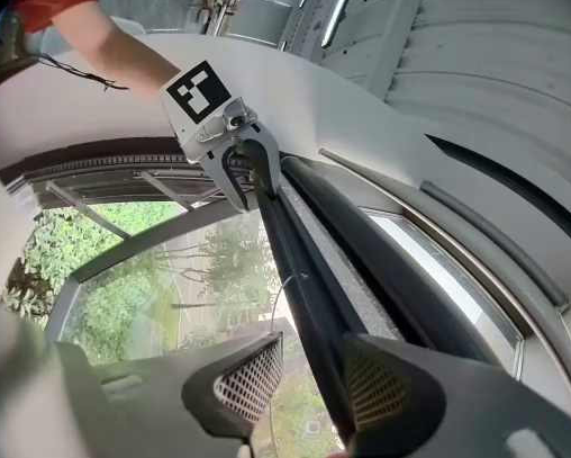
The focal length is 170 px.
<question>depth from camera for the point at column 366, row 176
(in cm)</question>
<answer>approx. 30.0 cm</answer>
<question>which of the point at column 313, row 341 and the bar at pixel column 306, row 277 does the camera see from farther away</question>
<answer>the bar at pixel column 306, row 277</answer>
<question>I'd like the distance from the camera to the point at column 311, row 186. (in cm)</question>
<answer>approx. 25.0 cm</answer>
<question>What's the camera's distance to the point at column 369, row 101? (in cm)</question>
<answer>approx. 40.0 cm</answer>
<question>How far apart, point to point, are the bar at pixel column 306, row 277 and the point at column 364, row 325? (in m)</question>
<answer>approx. 0.055 m</answer>
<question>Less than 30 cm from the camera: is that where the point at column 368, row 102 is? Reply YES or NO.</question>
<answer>NO</answer>
